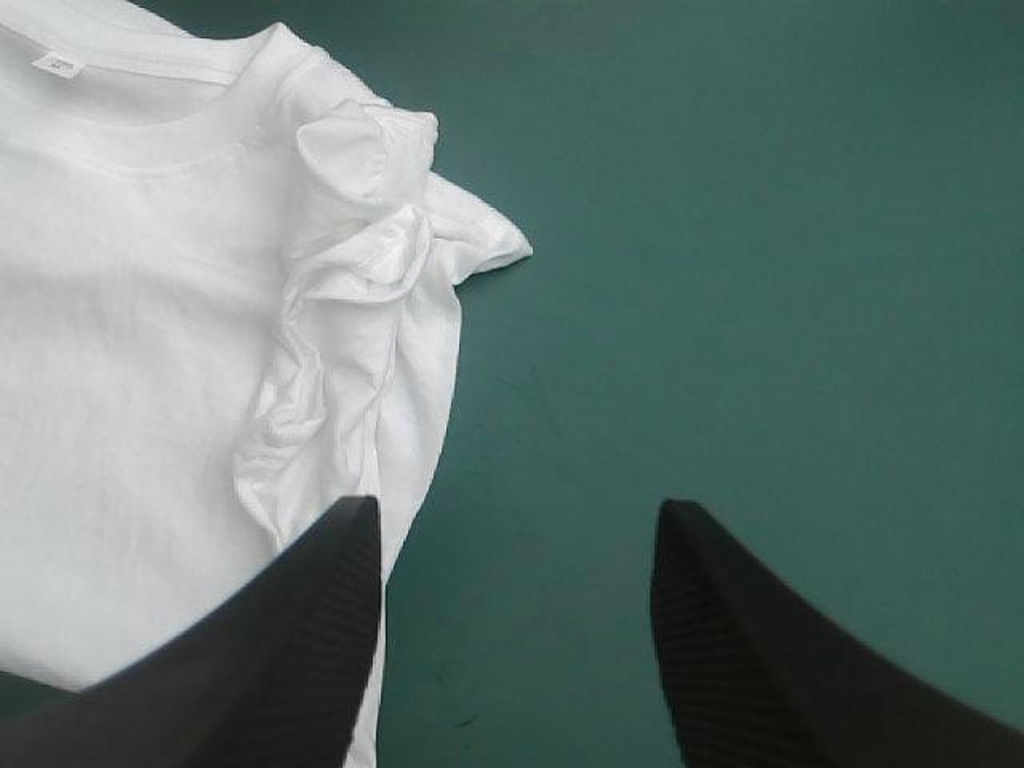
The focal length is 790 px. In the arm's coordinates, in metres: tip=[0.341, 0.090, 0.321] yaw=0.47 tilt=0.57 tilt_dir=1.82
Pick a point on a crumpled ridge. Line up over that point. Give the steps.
Crumpled ridge: at (341, 298)
Going straight down, the gripper lands at: (431, 517)
Offset right in the picture ≈ -0.043 m
Offset up in the picture ≈ 0.087 m
Picture right, in the arm's axes = (cos(yaw), sin(yaw)) = (cos(0.47), sin(0.47)) = (0.892, 0.453)
Picture up, in the arm's axes = (-sin(yaw), cos(yaw)) = (-0.453, 0.892)
Move = offset right × picture right + offset up × picture up = -0.043 × (0.892, 0.453) + 0.087 × (-0.453, 0.892) = (-0.078, 0.058) m
Target = tip + move = (0.341, 0.090) + (-0.078, 0.058) = (0.263, 0.148) m
Distance to move = √((-0.078)² + 0.058²) = 0.097 m
Lined up to begin with (within 0.02 m)? 0.097 ≥ 0.02, so no
